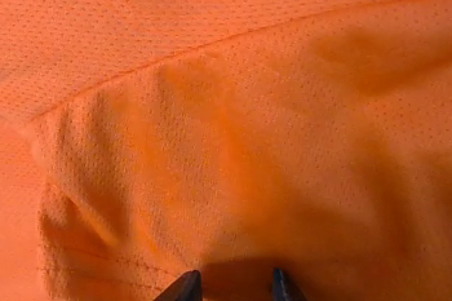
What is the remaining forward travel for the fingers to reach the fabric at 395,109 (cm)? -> Roughly 1.1 centimeters.
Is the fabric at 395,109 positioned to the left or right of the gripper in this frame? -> Right.
